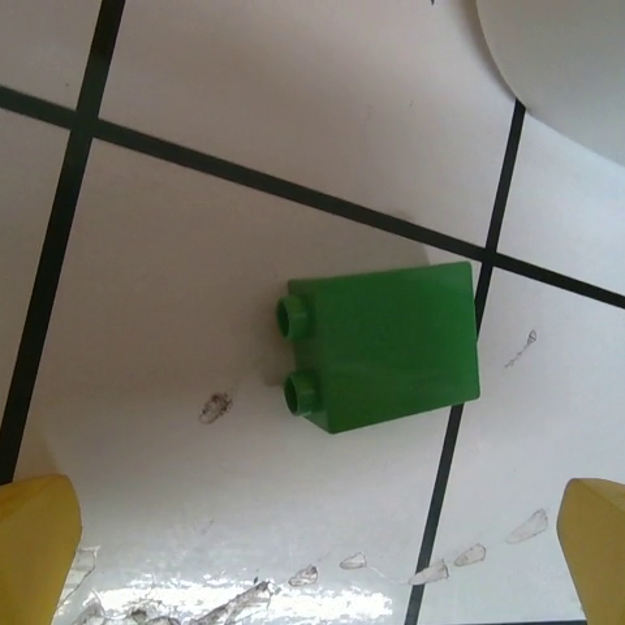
What would you say the width of the lone green lego at (386, 344) is? Use a full sentence.
To grasp the lone green lego at (386, 344), the gripper must open about 41mm.
